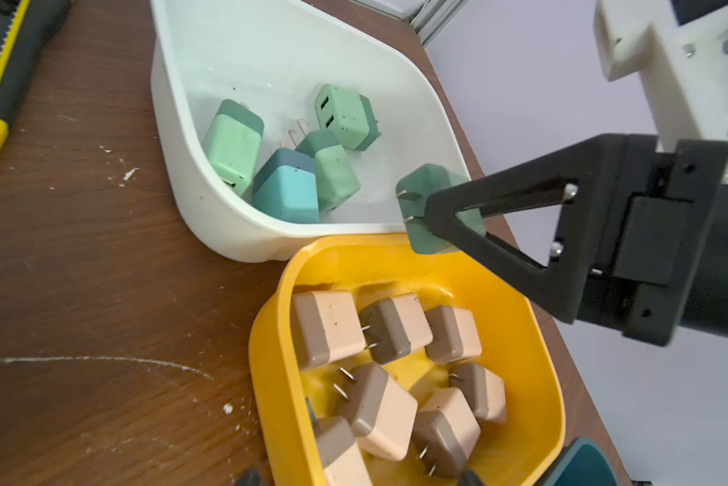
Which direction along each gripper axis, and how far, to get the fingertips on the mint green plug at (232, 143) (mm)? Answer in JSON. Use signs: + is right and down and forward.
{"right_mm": -69, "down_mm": -58, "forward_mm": 147}
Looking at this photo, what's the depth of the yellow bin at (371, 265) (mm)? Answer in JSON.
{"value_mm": 252}
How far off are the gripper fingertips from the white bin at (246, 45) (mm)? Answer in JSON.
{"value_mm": 269}
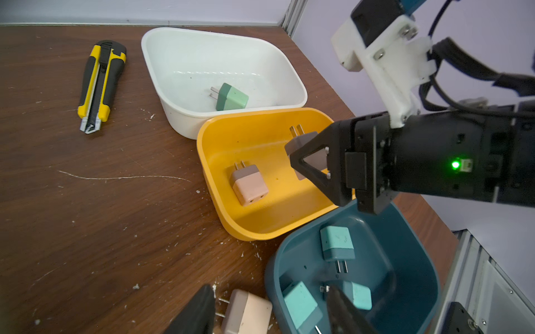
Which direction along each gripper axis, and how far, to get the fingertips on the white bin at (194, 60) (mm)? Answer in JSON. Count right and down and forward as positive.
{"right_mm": -131, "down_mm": -117, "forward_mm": 326}
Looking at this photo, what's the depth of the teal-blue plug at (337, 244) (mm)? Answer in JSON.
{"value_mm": 276}
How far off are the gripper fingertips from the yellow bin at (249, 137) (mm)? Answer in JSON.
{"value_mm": 243}
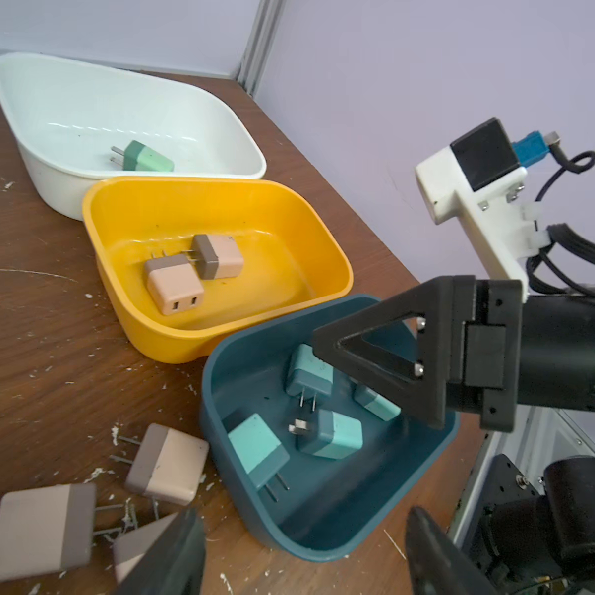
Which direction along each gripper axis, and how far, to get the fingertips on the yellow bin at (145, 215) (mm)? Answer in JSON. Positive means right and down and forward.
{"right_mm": -153, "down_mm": -27, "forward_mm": 278}
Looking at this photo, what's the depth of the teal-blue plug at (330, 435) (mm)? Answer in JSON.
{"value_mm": 276}
